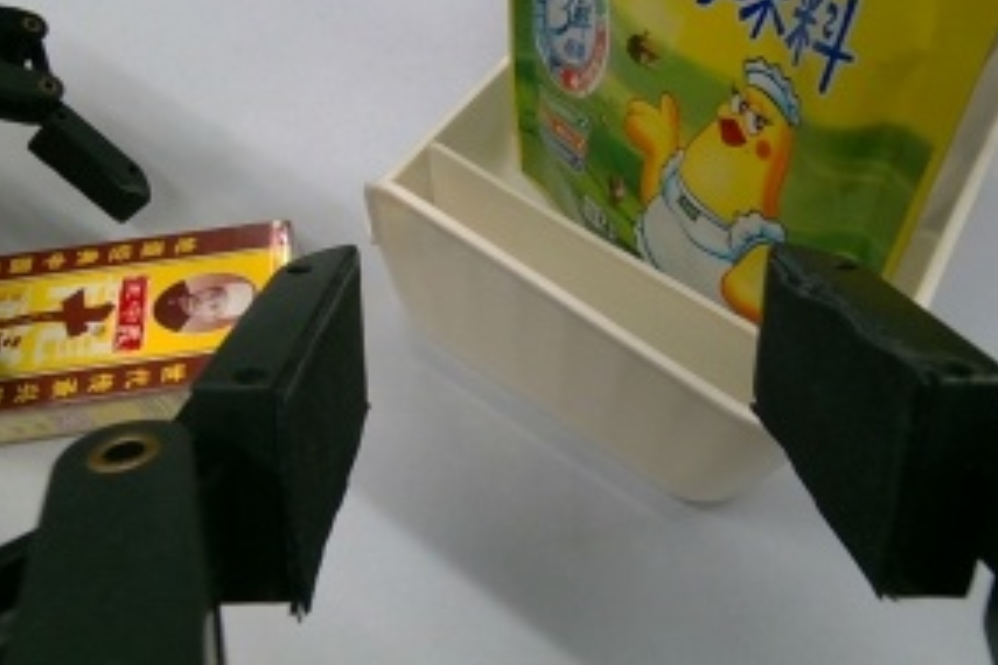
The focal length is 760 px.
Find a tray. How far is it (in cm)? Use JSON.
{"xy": [579, 334], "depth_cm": 17.2}
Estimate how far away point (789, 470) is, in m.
0.236
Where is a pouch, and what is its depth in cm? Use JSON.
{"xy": [737, 36], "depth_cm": 16.6}
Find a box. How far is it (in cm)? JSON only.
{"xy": [85, 327], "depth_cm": 23.8}
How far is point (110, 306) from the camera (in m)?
0.243
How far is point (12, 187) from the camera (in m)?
0.299
